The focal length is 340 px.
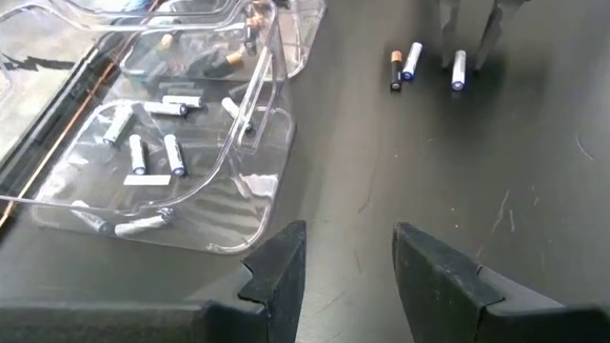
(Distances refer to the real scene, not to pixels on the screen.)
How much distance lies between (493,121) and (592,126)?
0.07 metres

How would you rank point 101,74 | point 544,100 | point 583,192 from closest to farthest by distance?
point 583,192
point 544,100
point 101,74

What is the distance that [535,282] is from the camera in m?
0.20

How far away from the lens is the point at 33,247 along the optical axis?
0.30m

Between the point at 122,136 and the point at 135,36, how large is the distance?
167 millimetres

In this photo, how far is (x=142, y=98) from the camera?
0.37m

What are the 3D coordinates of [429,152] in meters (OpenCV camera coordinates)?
(0.100, -0.016, 0.270)

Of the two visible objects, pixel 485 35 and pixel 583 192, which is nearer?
pixel 583 192

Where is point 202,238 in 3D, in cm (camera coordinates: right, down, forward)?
(-7.9, 5.2, 26.7)

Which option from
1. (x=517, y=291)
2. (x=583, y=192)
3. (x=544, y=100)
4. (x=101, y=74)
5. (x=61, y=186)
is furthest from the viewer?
(x=101, y=74)

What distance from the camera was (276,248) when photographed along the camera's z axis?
8.2cm

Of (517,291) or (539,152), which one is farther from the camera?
(539,152)

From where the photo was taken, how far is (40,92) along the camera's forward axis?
1.353ft

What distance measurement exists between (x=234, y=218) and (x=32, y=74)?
14.36 inches

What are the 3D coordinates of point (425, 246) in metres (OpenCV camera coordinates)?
(0.030, 0.019, 0.084)

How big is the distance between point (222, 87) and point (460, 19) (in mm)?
233

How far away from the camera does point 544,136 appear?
258mm

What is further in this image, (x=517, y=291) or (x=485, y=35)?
(x=485, y=35)

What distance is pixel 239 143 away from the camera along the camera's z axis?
0.19 metres

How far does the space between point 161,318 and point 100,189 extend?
32.5 cm

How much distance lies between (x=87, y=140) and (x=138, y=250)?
0.15 m

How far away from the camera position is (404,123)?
0.29 metres

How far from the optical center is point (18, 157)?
0.33 m
